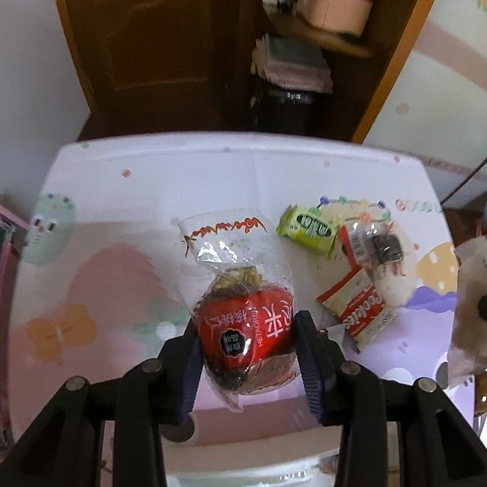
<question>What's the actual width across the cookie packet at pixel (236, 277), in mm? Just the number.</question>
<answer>43</answer>
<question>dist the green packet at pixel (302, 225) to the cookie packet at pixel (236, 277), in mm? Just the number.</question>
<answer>217</answer>
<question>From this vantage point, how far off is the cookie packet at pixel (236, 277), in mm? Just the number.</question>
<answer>103</answer>
